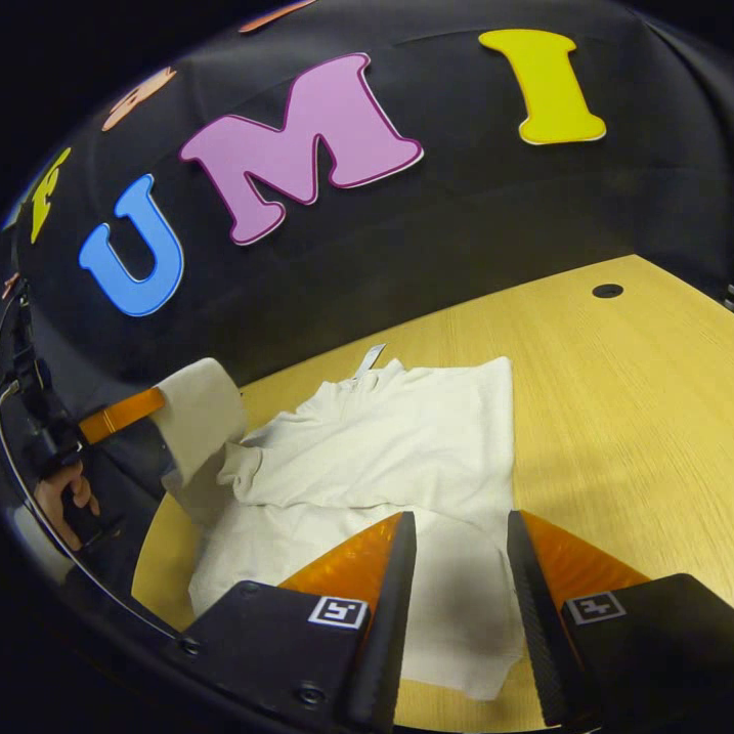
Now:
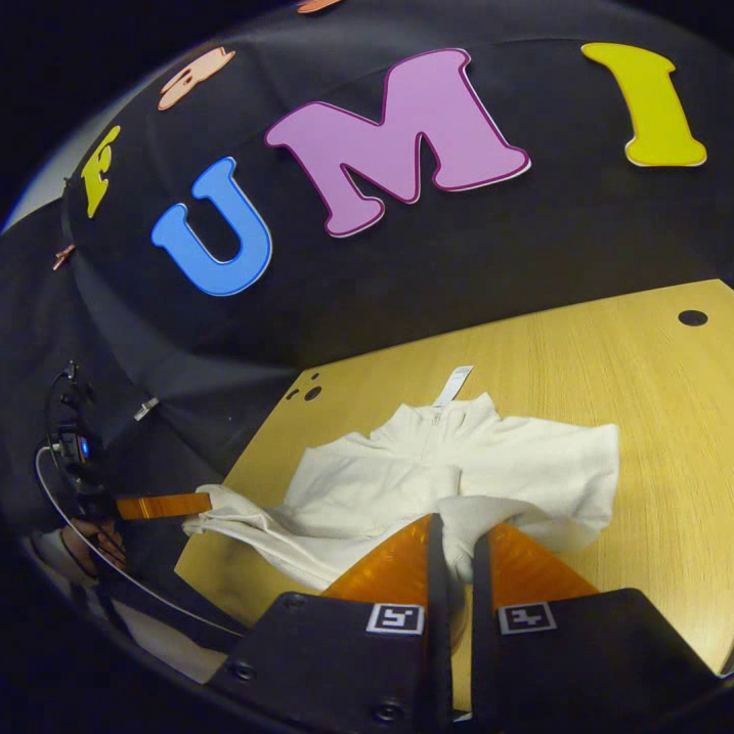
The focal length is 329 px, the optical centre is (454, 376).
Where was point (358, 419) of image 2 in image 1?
[285, 407]
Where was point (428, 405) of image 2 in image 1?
[347, 379]
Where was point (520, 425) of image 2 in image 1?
[425, 375]
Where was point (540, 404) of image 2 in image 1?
[443, 359]
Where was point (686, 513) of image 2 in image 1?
[589, 418]
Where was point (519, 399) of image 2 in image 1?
[425, 359]
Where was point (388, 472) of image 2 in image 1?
[312, 434]
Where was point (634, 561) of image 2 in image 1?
[544, 467]
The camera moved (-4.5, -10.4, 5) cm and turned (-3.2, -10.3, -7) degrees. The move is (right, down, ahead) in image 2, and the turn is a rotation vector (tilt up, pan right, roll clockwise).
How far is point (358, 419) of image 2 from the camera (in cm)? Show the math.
Match in image 1: (285, 407)
Lens distortion: too large to triangulate
Depth ≈ 62.5 cm
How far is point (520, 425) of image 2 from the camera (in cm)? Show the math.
Match in image 1: (425, 375)
Lens distortion: too large to triangulate
Depth ≈ 43.2 cm
